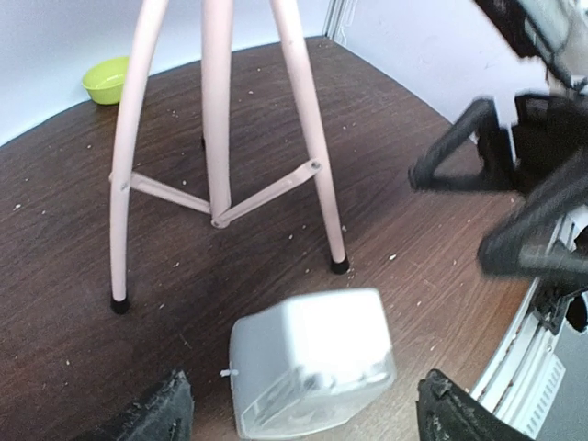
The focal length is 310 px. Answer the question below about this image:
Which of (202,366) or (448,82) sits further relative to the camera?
(448,82)

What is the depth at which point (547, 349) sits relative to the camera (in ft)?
1.057

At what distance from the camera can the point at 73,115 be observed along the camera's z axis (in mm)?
405

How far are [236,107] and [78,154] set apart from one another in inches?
10.19

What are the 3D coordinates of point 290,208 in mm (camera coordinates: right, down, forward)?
(-14, -27, 375)

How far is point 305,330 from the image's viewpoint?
0.333 feet

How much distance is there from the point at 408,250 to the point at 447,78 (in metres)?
0.461

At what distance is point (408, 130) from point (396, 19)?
32.8 cm

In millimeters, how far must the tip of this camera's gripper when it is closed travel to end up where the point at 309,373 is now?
6

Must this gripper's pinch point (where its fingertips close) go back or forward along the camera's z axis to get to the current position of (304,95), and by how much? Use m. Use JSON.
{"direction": "forward", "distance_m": 0.082}

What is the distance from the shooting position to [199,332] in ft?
0.911

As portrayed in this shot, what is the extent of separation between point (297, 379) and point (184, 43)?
0.628m

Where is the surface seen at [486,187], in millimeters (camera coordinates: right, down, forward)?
(122, -28, 179)

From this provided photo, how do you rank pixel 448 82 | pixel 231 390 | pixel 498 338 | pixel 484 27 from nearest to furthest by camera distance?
1. pixel 231 390
2. pixel 498 338
3. pixel 484 27
4. pixel 448 82

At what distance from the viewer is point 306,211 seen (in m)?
0.376

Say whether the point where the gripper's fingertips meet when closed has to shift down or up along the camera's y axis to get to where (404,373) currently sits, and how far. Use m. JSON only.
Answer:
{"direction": "down", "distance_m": 0.097}

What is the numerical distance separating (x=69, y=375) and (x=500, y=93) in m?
0.812

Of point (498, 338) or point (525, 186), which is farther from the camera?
point (498, 338)

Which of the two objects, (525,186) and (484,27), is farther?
(484,27)

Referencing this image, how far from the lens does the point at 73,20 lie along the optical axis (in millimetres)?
328

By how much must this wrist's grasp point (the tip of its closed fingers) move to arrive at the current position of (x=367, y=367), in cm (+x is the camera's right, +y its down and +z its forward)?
(2.1, -0.6, 0.4)

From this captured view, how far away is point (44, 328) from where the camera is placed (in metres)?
0.237

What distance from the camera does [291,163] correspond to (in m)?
0.416

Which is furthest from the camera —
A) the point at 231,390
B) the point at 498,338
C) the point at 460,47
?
the point at 460,47

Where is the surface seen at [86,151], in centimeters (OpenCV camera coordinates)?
(-31.6, -11.6, 36.9)

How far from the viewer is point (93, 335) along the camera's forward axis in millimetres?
250

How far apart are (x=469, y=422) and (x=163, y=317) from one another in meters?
0.285
